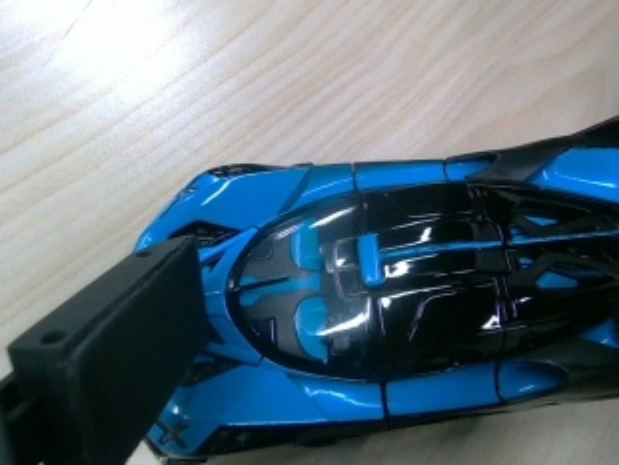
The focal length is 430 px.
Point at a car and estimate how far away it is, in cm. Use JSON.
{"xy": [412, 280], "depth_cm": 8.6}
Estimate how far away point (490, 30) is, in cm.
17.3
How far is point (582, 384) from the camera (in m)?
0.086
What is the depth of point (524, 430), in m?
0.106
